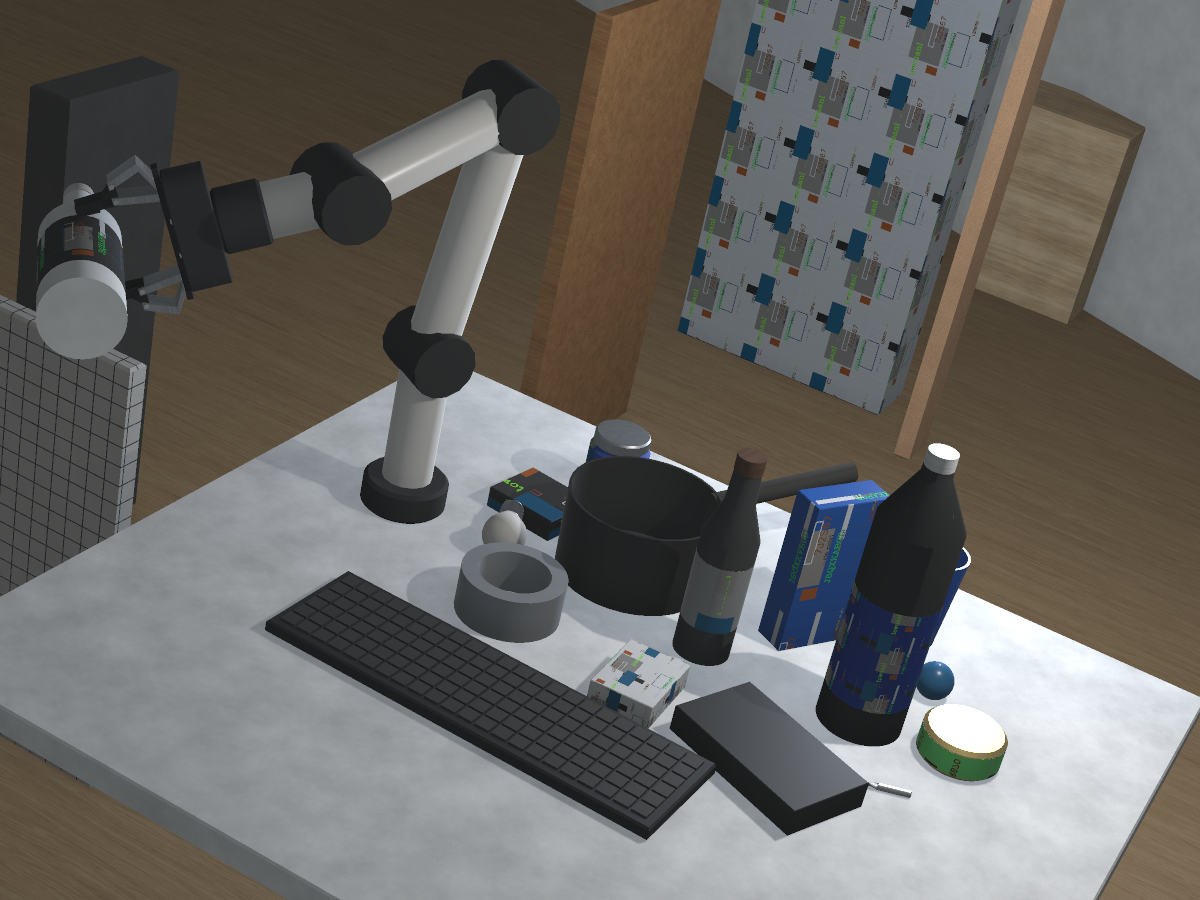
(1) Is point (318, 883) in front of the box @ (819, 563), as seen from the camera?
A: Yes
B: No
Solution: A
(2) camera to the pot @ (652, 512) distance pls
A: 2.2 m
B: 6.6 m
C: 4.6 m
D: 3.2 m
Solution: A
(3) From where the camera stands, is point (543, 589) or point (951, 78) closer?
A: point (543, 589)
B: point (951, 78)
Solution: A
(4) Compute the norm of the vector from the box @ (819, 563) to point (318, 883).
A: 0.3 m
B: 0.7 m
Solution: B
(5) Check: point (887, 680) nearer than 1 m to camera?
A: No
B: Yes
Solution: A
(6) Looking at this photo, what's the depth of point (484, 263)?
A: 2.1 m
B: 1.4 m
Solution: A
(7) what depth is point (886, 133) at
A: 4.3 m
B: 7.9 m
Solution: A
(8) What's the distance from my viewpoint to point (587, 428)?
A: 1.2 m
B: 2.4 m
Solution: B
